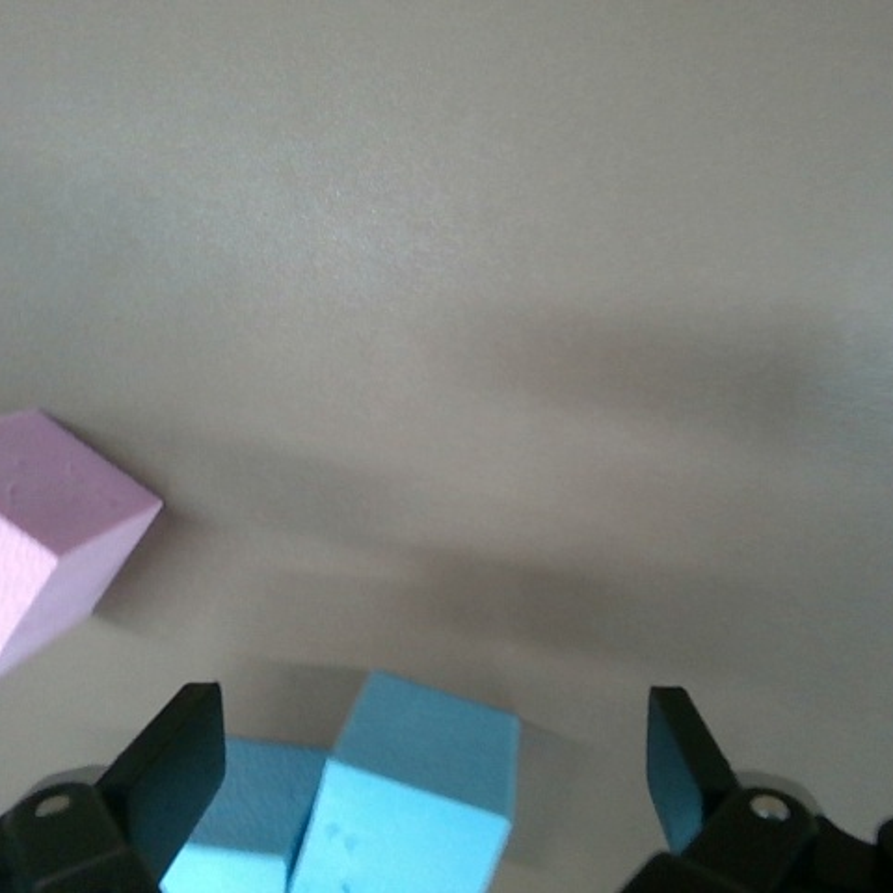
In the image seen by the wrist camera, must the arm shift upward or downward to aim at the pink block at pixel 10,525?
up
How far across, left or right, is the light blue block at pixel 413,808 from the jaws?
left: 0.4 inches
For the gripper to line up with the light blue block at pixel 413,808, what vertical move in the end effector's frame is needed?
down: 2.1 inches
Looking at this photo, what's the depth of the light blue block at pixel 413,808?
about 8.8 inches
